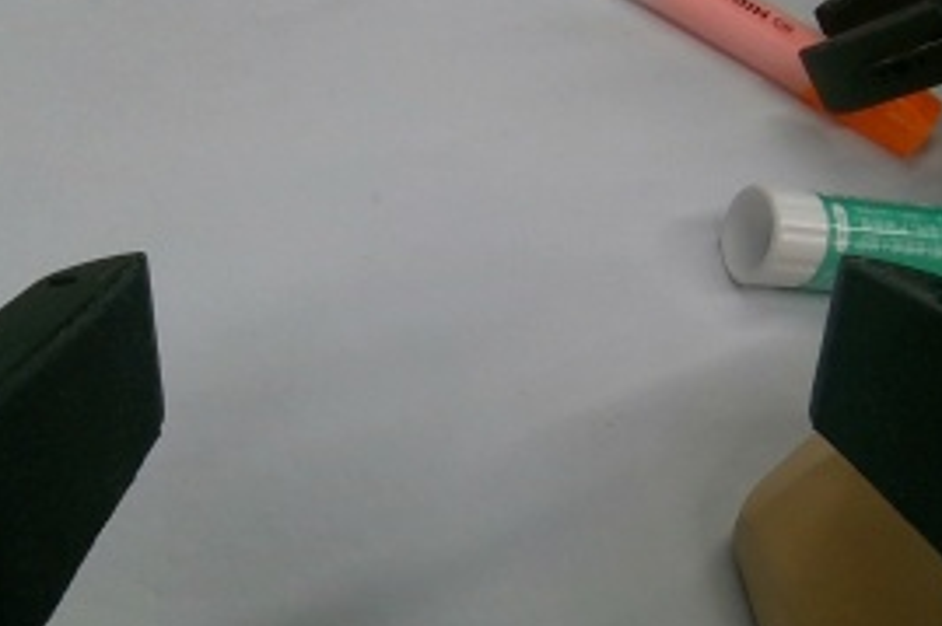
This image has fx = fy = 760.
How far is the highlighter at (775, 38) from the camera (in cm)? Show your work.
Actual size ~ 2.2 cm
Edges: (757, 69), (789, 15)
Apparent size = sqrt((789 - 757)**2 + (69 - 15)**2) = 63 px
Depth = focal length * actual size / apparent size = 760 * 2.2 / 63 = 26.5 cm
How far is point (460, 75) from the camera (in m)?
0.228
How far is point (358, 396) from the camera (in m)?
0.160
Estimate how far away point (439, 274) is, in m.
0.183
